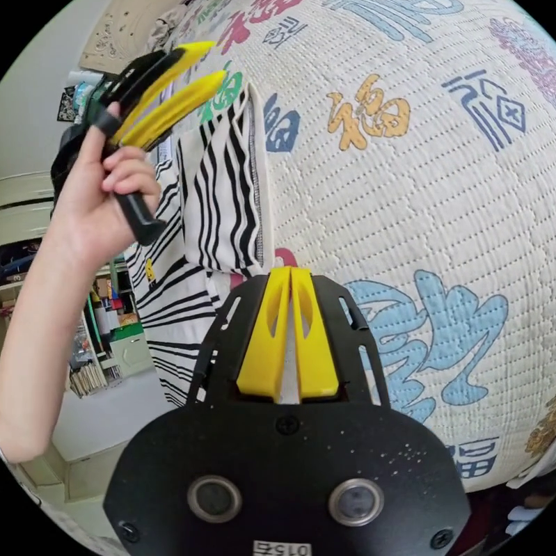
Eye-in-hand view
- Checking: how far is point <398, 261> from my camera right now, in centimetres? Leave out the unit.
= 11
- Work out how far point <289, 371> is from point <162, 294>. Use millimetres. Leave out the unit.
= 321
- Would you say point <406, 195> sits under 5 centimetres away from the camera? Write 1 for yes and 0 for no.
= 0
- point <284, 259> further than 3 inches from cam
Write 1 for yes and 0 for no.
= 1
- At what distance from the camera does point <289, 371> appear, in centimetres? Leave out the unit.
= 19
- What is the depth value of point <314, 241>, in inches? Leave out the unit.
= 6
